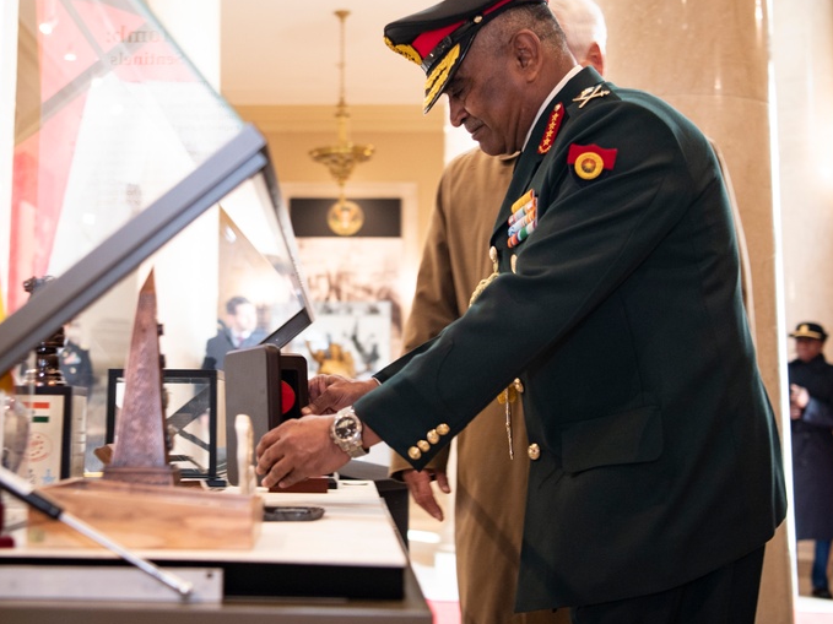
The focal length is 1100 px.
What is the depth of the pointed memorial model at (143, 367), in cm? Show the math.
Edge pixels: (153, 269), (153, 483)
Physical span ≈ 23.9 cm
Apparent span = 483 - 269 = 214 px
Distance from the camera = focal length × physical span / apparent span = 1100 × 23.9 / 214 = 122.9 cm
